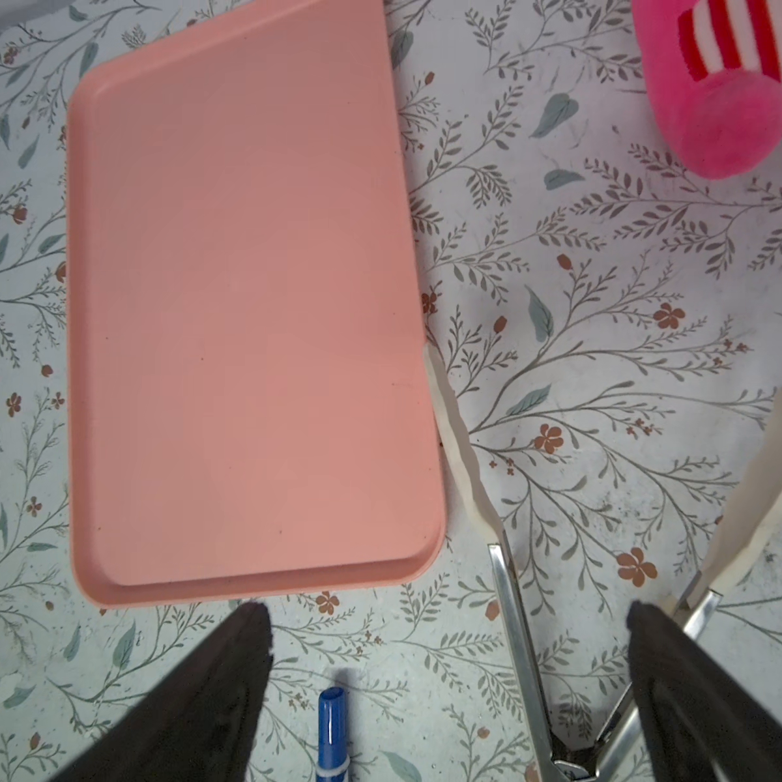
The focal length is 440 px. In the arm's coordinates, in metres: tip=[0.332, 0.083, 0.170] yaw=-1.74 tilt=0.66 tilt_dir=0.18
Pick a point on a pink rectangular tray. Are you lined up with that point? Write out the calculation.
Pink rectangular tray: pixel (256, 468)
Where the gripper would land, going straight down: (518, 519)
Error right in the image ~ -0.167 m
Error up in the image ~ 0.027 m
Image right, in the arm's axes = (cos(yaw), sin(yaw)) = (cos(-1.74), sin(-1.74)) = (-0.168, -0.986)
Image up, in the arm's axes = (-sin(yaw), cos(yaw)) = (0.986, -0.168)
Move = error right * image right + error up * image up = -0.167 * (-0.168, -0.986) + 0.027 * (0.986, -0.168) = (0.055, 0.160) m
Target = tip + move = (0.332, 0.083) + (0.055, 0.160) = (0.387, 0.243) m
Length of the move = sqrt(0.055**2 + 0.160**2) = 0.169 m
Lined up (within 0.02 m)? 0.169 >= 0.02, so no
